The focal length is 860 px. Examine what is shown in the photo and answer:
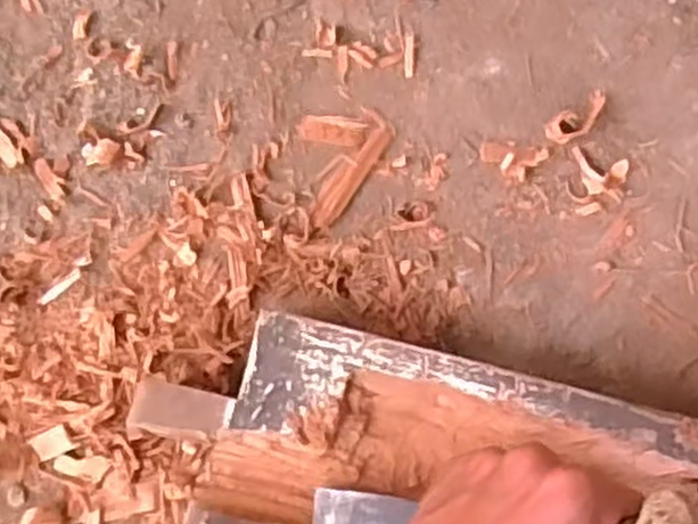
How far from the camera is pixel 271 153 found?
53.9cm

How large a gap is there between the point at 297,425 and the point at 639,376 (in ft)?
0.733

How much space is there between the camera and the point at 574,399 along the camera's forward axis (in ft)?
1.569

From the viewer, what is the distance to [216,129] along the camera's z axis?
536 mm

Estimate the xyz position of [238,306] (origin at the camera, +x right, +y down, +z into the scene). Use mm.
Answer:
(-67, 27, 521)

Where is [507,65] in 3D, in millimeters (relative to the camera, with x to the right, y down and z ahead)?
(103, -128, 564)

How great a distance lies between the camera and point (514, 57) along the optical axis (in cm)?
56.5

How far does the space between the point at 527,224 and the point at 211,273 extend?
7.91 inches

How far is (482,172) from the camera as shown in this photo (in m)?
0.547

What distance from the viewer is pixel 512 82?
1.845 ft

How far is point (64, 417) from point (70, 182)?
14.1 cm

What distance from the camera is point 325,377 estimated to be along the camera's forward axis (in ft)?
1.530

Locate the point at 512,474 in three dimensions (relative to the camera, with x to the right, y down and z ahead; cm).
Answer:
(6.9, 8.9, 36.3)

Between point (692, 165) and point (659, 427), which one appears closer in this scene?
point (659, 427)

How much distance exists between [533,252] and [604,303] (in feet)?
0.178

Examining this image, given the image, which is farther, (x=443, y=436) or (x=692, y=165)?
(x=692, y=165)

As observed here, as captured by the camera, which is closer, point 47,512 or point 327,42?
point 47,512

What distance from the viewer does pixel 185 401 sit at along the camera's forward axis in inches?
17.88

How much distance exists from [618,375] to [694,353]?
0.164 ft

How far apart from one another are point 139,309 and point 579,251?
0.904ft

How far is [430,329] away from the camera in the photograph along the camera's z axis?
535 millimetres
